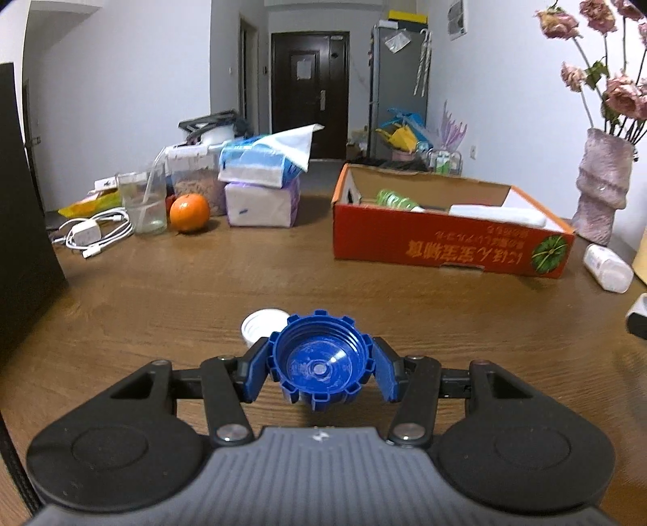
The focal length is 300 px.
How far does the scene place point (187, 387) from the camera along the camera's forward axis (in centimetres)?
9.3

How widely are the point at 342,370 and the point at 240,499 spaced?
4.26 inches

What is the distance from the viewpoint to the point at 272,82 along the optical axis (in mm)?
3850

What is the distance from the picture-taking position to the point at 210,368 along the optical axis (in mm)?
96

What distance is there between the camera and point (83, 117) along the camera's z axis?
2101 millimetres

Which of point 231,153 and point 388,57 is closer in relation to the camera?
point 231,153

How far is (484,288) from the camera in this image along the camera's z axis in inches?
11.99

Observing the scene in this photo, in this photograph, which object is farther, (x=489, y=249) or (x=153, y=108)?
(x=153, y=108)

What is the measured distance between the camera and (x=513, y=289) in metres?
0.302

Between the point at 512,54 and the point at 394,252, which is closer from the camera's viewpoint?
the point at 394,252

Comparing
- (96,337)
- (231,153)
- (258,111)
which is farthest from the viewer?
(258,111)

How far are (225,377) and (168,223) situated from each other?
1.451 feet

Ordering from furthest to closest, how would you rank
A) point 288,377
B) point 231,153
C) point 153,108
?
point 153,108 > point 231,153 > point 288,377

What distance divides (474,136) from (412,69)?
4.326 ft

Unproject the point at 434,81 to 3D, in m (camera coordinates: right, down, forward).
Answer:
(1.006, -1.696, 2.206)

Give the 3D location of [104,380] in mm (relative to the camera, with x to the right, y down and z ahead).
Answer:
(-177, 90, 186)

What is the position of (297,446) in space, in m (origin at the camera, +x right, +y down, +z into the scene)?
(-0.005, 0.037, 0.055)

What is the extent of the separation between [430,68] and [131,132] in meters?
2.891

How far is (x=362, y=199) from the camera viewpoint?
20.89 inches

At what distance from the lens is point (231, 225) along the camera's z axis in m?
0.439

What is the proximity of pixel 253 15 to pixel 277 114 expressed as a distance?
164.9cm

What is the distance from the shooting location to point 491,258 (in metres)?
0.323

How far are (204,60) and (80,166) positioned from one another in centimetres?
182.2
